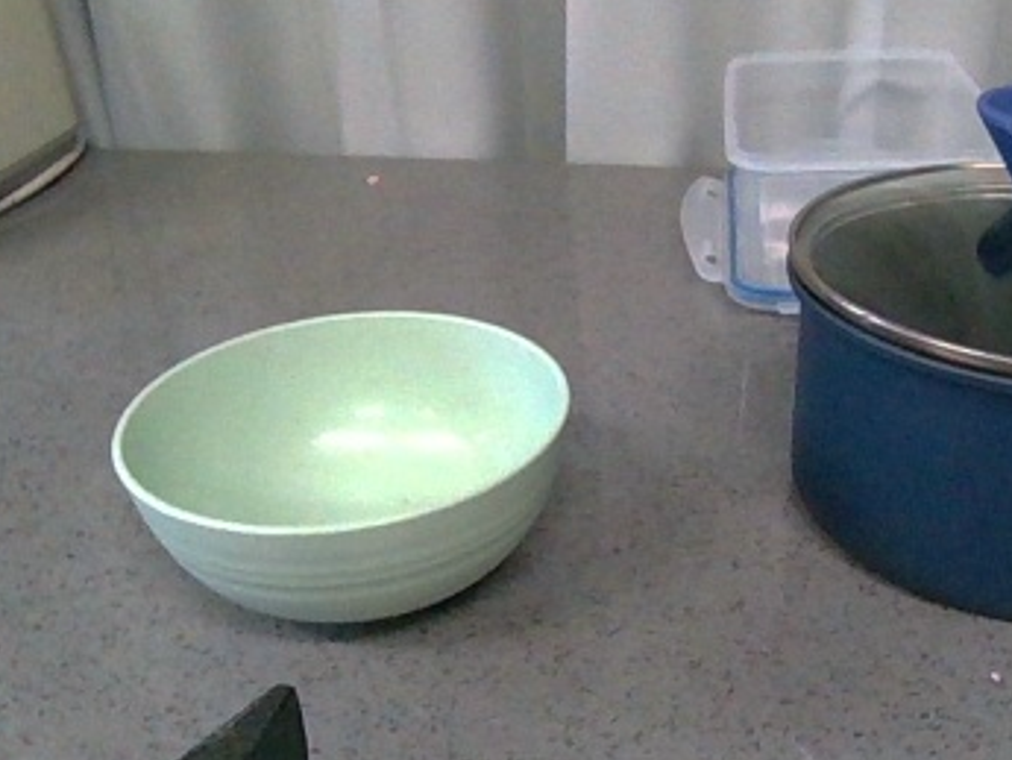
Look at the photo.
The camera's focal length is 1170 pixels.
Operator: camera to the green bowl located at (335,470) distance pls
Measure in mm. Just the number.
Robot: 406
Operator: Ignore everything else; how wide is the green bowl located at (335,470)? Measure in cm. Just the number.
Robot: 12.3
